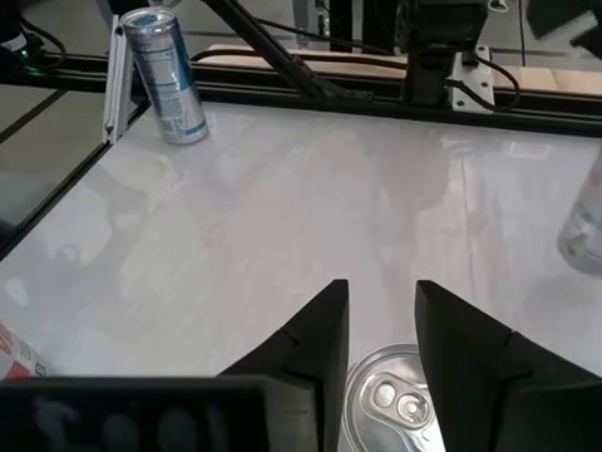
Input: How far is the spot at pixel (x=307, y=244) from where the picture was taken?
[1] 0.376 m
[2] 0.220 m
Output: 1
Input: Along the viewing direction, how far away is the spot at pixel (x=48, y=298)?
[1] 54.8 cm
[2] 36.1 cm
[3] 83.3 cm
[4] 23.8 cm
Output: 2
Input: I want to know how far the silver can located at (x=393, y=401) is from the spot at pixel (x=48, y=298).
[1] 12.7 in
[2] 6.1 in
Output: 1
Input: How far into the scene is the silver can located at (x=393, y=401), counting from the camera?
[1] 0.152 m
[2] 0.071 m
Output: 1
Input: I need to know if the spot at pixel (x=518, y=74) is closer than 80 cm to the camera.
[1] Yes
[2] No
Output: 1
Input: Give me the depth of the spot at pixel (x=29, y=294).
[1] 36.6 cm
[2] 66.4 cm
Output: 1
